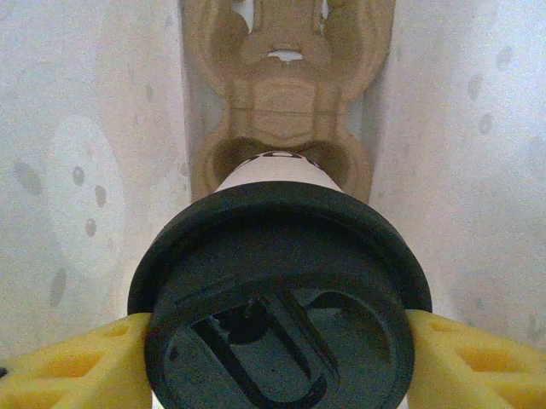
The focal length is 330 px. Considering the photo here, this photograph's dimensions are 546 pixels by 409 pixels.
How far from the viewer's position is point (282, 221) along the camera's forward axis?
0.268 feet

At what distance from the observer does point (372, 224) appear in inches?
3.22

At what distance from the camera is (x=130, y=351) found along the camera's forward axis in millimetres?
75

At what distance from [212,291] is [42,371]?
0.124 ft

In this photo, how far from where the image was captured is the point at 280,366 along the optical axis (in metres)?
0.080

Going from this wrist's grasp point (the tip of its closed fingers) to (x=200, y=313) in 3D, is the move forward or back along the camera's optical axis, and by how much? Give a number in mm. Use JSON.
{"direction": "back", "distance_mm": 23}

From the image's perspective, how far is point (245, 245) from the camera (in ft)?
0.252

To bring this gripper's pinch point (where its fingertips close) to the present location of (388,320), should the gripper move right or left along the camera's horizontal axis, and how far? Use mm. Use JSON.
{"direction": "right", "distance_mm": 25}

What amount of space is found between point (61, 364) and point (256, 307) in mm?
44

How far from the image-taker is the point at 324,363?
0.080m

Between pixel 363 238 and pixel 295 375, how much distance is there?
38 millimetres

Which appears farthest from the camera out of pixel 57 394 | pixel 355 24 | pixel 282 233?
pixel 355 24

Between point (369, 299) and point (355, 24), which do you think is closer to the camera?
point (369, 299)

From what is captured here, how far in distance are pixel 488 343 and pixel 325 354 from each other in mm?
35

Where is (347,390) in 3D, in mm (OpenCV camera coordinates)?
(18, 47, 83)

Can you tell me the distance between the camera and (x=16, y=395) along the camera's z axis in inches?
2.30

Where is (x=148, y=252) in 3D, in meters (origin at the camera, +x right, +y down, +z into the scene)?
(-0.033, 0.012, 0.087)

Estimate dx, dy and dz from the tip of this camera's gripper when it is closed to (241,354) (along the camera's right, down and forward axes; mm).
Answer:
(-9, 0, -15)

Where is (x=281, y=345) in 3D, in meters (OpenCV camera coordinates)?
(0.002, 0.033, 0.077)

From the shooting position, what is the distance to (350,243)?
0.081 metres

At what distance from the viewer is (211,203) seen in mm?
82

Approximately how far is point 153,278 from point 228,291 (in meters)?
0.031

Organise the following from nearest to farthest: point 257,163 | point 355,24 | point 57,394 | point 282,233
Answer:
point 57,394 → point 282,233 → point 257,163 → point 355,24

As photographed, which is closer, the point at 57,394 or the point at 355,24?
the point at 57,394

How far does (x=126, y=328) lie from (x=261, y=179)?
57 mm

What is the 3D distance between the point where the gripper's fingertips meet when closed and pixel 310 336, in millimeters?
19
